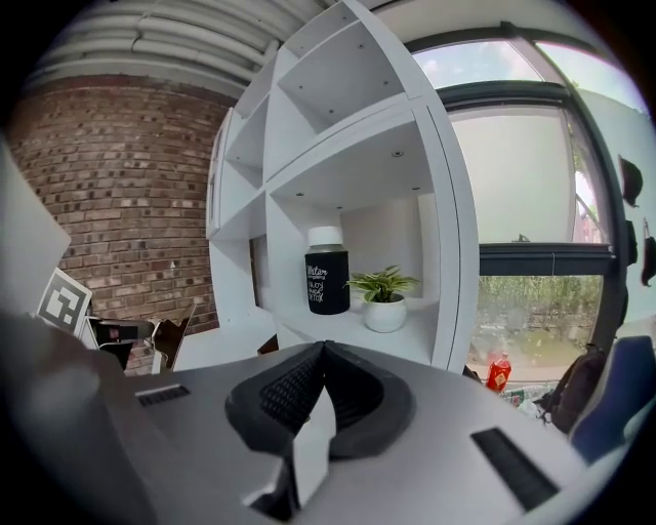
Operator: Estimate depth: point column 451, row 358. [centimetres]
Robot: 10.3 centimetres from the camera.
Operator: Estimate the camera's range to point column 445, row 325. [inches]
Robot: 4.2 inches or so.
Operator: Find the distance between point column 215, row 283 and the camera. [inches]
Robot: It's roughly 28.7 inches from the lens.
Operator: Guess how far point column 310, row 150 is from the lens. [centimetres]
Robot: It's about 18.8 centimetres away.
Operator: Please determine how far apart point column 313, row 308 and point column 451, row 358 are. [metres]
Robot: Close to 0.221 metres.
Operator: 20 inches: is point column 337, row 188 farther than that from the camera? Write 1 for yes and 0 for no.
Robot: 0
